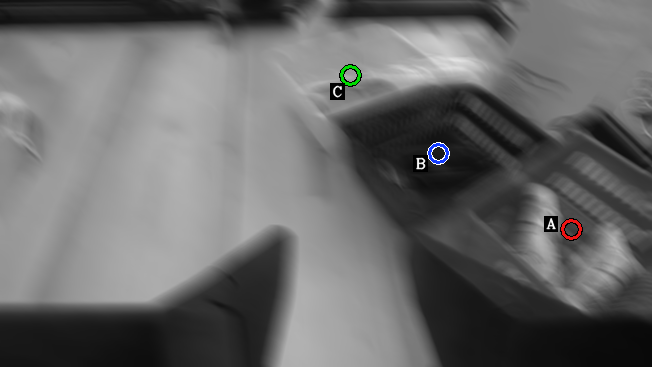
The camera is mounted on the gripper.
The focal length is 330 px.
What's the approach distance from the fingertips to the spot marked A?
6.0 in
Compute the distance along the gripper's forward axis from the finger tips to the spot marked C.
10.1 in
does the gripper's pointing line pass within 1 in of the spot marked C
nope
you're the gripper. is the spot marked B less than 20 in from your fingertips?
yep
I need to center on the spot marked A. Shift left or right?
right
